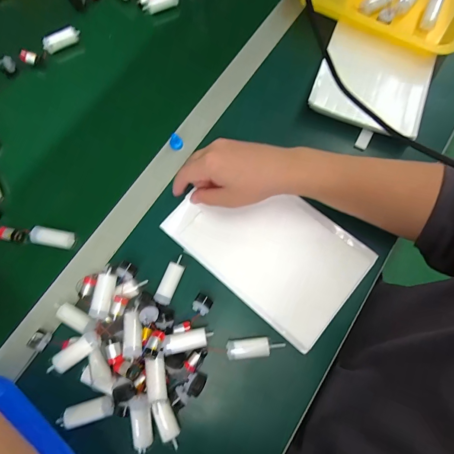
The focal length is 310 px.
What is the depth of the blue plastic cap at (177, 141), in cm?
43.3
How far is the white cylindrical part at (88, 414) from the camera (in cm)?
34.0
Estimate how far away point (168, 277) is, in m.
0.372
